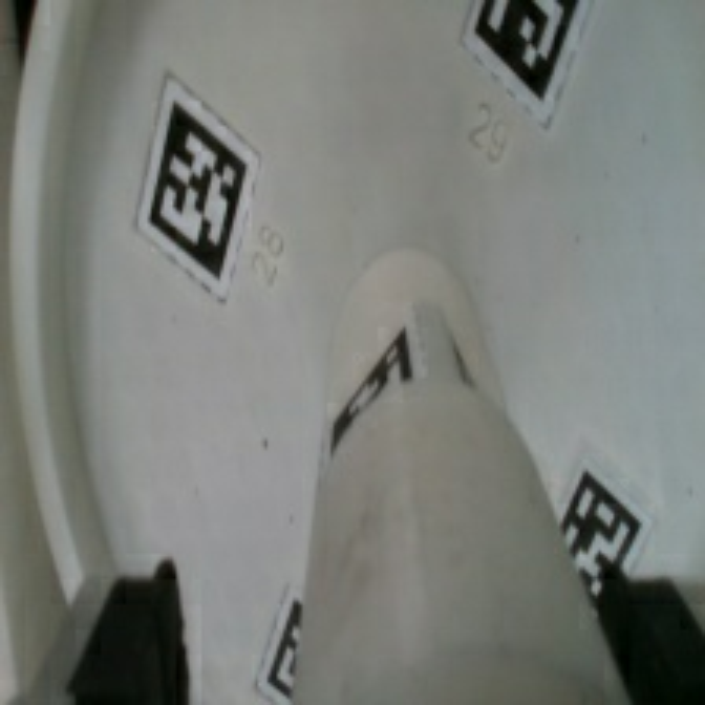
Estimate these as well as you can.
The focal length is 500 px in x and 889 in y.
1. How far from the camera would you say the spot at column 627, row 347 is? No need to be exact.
14 cm, roughly.
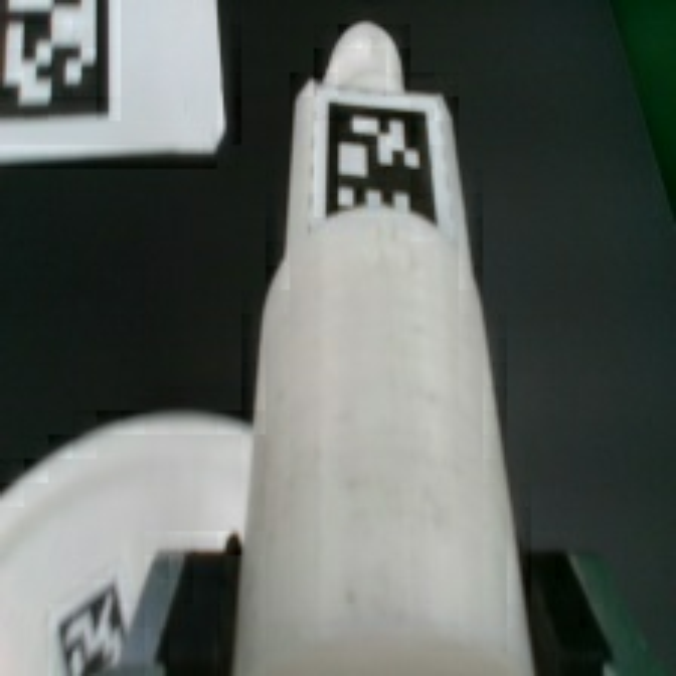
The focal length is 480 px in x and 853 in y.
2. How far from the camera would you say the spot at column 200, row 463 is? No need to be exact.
18 cm, roughly.
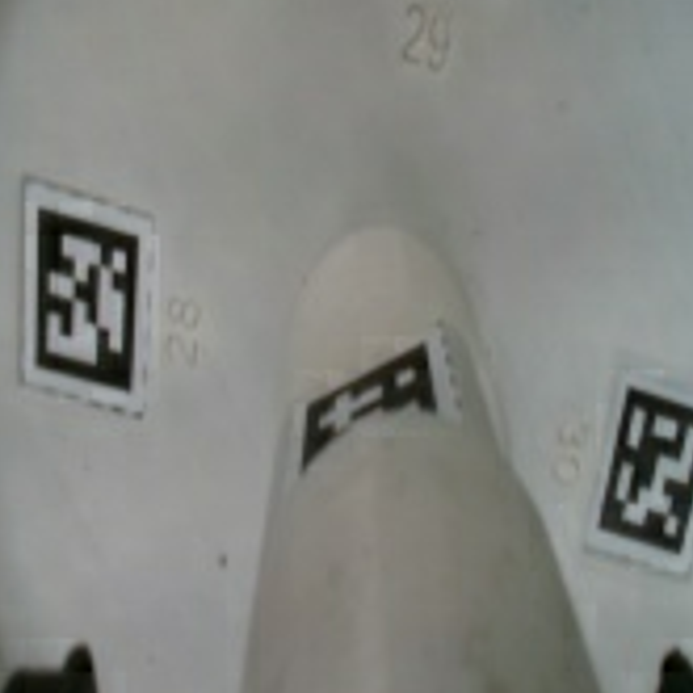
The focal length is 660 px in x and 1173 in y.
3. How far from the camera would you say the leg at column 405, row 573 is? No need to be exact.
6 cm, roughly.
